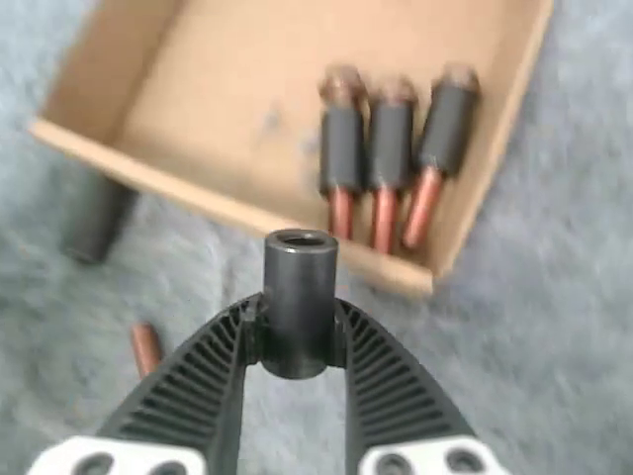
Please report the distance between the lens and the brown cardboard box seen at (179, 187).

Roughly 150 millimetres

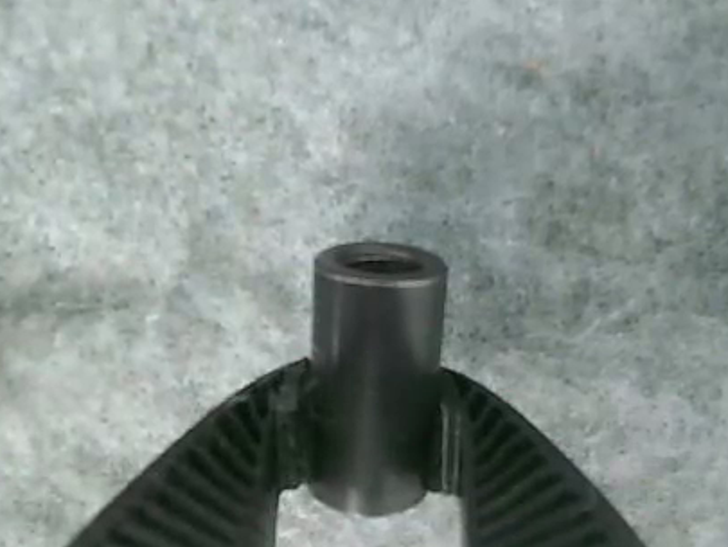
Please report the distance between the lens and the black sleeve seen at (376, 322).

Roughly 110 millimetres

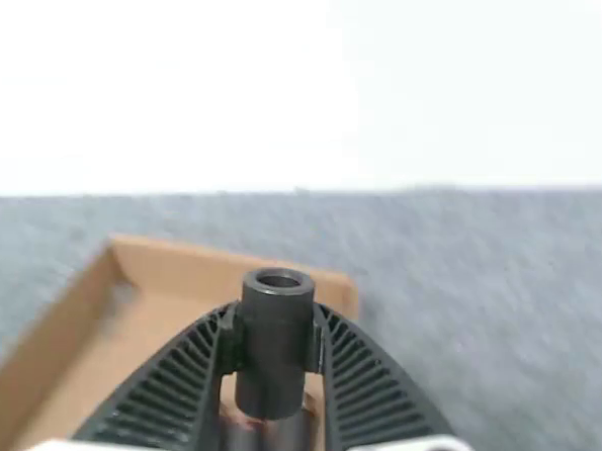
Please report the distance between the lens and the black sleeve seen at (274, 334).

Roughly 111 millimetres

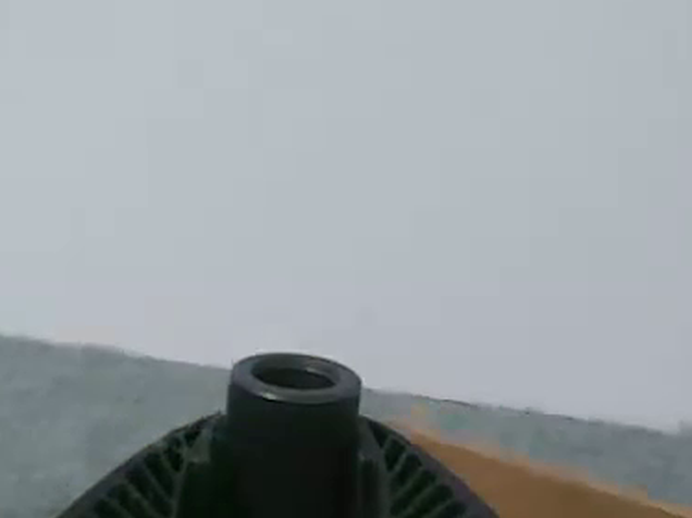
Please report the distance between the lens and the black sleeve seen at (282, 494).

Roughly 112 millimetres

